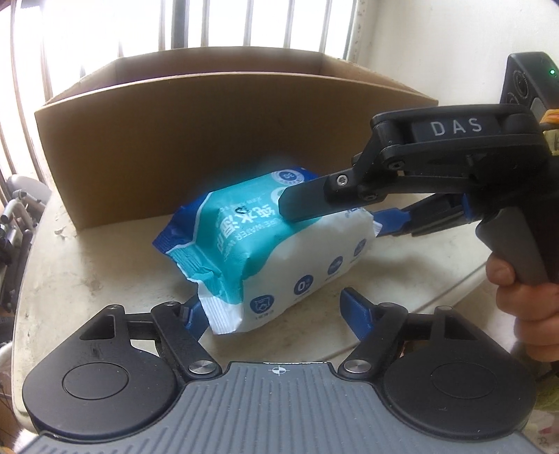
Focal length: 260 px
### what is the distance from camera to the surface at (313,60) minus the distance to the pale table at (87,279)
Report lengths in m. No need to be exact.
0.23 meters

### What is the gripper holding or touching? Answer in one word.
Packet

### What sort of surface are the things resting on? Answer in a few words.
A pale, round-edged table

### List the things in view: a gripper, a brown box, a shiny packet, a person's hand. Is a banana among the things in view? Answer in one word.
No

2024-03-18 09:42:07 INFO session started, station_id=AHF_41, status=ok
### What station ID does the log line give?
The station ID in the log line is AHF_41.

